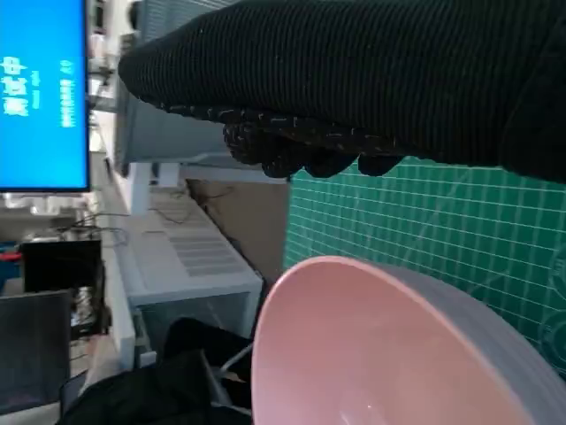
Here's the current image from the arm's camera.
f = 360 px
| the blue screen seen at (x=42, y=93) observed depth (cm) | 105.8 |
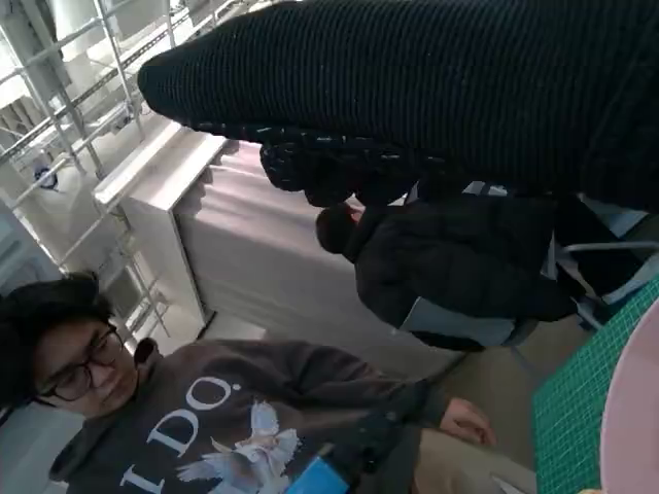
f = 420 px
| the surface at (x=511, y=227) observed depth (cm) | 133.5 |
